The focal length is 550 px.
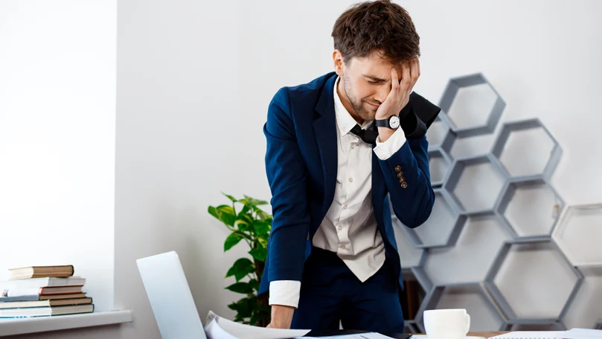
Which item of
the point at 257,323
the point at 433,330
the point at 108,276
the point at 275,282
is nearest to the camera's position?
the point at 433,330

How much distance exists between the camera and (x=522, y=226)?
2299 mm

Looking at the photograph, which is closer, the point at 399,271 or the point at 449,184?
the point at 399,271

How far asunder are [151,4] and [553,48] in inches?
69.6

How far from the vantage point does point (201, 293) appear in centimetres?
260

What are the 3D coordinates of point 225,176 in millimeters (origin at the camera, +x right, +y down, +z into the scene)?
(-403, 39, 2904)

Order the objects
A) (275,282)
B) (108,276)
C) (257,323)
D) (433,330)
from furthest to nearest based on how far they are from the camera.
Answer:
(257,323) > (108,276) > (275,282) > (433,330)

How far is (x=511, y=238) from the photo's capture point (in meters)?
2.28

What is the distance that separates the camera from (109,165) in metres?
2.15

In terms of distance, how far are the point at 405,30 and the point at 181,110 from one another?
58.4 inches

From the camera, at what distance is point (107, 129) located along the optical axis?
85.8 inches

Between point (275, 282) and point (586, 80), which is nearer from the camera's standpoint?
point (275, 282)

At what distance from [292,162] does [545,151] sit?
1.35 metres

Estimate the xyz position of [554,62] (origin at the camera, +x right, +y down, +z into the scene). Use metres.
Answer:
(1.07, -0.45, 2.31)

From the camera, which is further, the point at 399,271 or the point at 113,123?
the point at 113,123

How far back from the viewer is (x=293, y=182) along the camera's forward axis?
1415mm

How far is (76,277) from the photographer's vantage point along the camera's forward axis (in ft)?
6.46

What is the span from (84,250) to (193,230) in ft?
1.81

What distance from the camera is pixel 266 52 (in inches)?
121

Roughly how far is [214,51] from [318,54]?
1.84ft

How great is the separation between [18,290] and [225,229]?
1.11 meters

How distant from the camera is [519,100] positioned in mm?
2363

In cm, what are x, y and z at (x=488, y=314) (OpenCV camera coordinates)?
(81, 62, 236)
